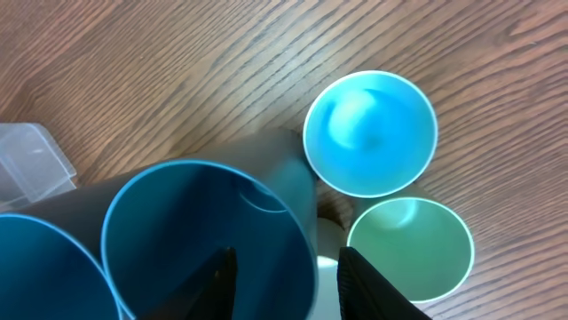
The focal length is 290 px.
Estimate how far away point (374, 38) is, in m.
0.232
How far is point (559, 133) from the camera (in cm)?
22.4
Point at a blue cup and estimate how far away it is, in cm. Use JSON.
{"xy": [371, 124], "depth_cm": 24.7}
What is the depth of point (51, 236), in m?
0.177
